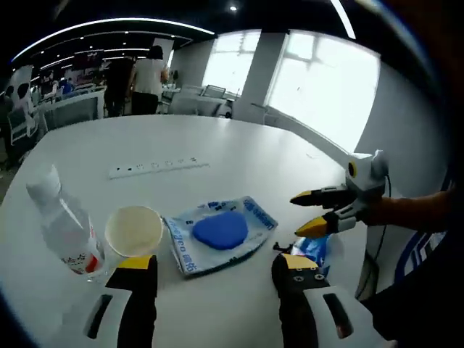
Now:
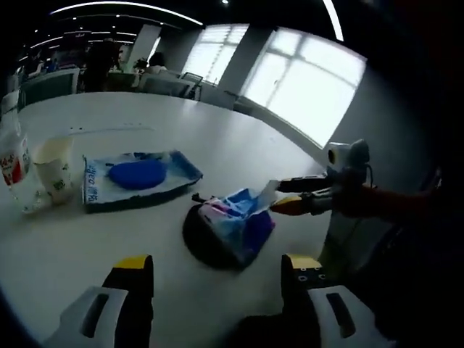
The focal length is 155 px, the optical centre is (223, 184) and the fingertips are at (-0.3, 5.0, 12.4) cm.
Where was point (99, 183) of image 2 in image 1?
[190, 248]
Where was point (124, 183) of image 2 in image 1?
[214, 243]
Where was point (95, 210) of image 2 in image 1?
[193, 276]
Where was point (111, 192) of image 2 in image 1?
[205, 256]
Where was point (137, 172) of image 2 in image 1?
[222, 229]
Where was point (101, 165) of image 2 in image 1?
[182, 224]
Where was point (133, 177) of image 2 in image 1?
[220, 235]
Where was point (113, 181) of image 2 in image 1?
[201, 242]
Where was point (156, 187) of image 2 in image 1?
[244, 243]
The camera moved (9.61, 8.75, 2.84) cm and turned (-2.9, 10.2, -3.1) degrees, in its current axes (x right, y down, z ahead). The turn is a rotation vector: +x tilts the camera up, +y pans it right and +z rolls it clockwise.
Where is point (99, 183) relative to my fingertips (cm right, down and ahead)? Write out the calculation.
In image 1: (190, 248)
Lens distortion: too large to triangulate
Depth by eye ~ 18.5 cm
Right of the camera ~ -19.5 cm
Down from the camera ~ -0.1 cm
Offset = (right, down, depth) - fingertips = (-19.5, -0.1, 18.5) - (-0.3, 5.0, 12.4) = (-19.2, -5.1, 6.1) cm
Between the fingers? no
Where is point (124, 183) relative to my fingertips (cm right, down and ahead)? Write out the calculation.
In image 1: (214, 243)
Lens distortion: too large to triangulate
Depth by eye ~ 20.9 cm
Right of the camera ~ -15.8 cm
Down from the camera ~ -0.2 cm
Offset = (right, down, depth) - fingertips = (-15.8, -0.2, 20.9) - (-0.3, 5.0, 12.4) = (-15.5, -5.2, 8.5) cm
Between the fingers? no
